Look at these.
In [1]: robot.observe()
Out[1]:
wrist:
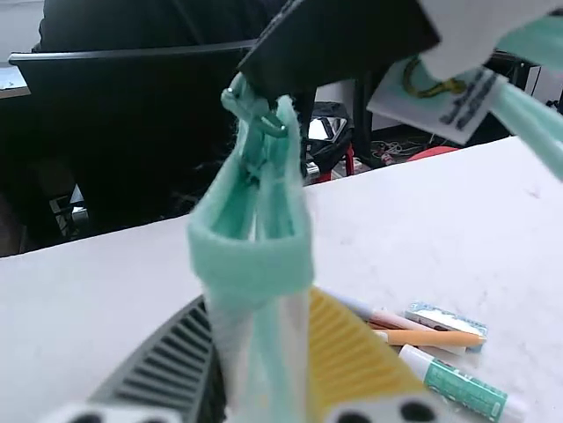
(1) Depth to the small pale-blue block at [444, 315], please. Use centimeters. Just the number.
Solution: 31.9
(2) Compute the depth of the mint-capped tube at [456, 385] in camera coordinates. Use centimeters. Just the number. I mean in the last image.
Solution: 26.3
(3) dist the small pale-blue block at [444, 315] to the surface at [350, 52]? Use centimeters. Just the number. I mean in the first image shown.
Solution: 27.7
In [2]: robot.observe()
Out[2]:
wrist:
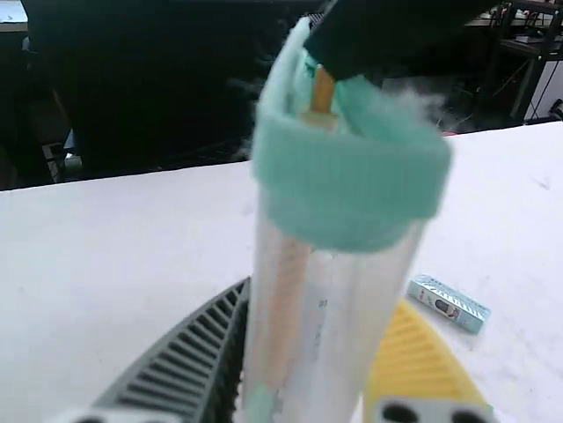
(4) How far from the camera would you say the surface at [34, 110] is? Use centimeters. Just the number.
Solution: 134.7
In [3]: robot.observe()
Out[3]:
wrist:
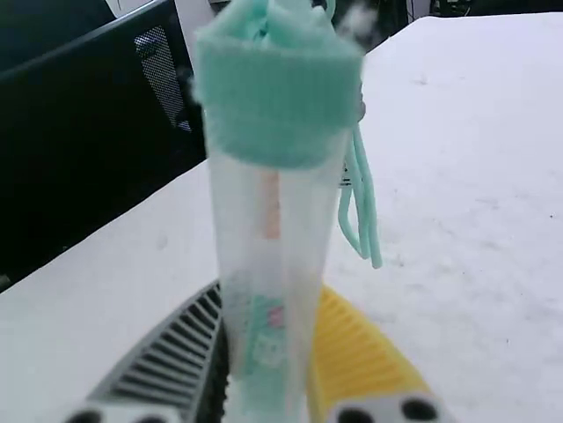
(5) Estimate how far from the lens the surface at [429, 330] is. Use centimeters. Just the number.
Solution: 23.3
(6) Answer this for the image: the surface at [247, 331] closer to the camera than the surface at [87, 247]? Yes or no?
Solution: yes
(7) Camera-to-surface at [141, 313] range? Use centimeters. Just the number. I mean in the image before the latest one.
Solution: 29.4
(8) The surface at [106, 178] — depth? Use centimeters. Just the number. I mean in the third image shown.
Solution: 67.3
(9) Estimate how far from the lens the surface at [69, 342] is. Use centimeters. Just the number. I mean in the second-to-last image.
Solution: 27.2
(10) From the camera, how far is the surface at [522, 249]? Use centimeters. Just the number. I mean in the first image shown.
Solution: 40.6
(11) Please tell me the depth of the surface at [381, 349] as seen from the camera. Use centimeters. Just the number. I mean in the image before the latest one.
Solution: 10.4
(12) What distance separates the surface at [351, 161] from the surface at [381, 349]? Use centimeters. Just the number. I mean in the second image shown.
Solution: 5.4
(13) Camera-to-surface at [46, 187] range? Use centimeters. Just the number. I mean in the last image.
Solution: 60.5
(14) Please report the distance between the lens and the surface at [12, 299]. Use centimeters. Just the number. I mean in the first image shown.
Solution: 38.5
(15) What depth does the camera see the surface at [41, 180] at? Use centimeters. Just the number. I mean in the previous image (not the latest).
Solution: 143.6
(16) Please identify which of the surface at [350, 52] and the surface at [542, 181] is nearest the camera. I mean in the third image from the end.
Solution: surface at [350, 52]
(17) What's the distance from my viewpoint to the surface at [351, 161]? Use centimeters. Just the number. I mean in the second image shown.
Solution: 7.7
